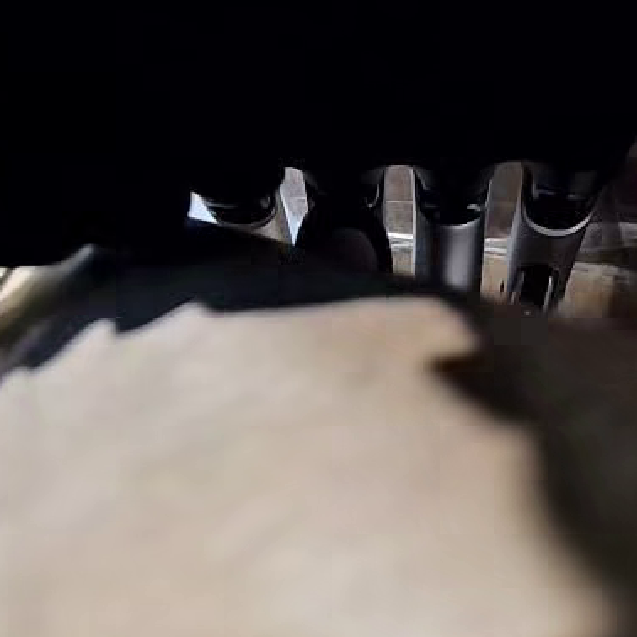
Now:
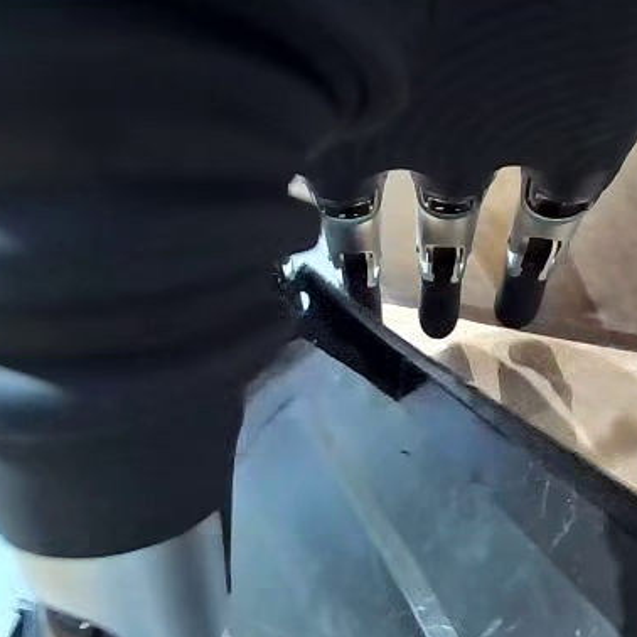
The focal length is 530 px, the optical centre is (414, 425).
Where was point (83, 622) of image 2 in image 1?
moved
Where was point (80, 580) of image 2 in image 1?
moved
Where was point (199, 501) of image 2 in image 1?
on the gripper
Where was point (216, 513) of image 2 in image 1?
on the gripper
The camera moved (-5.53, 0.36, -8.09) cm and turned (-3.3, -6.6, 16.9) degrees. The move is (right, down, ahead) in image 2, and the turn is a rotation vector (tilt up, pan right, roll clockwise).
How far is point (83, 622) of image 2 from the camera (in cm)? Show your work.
Same point in image 1: it moved, so can't triangulate
Depth by eye ≈ 6.8 cm
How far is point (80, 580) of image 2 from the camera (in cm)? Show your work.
Same point in image 1: it moved, so can't triangulate
Depth by eye ≈ 6.4 cm
